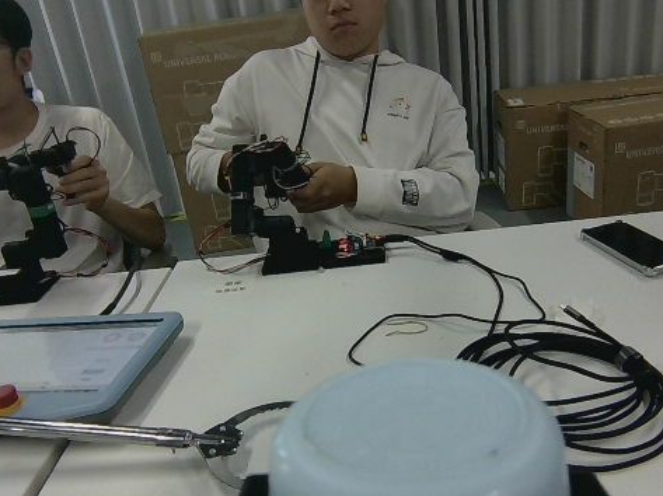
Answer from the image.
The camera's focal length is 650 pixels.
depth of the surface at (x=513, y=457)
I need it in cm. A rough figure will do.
Approximately 11 centimetres.
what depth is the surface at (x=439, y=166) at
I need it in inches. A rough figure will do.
Approximately 54 inches.
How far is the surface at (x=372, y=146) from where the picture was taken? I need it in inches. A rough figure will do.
53 inches from the camera.
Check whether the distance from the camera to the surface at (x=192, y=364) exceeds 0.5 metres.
Yes.
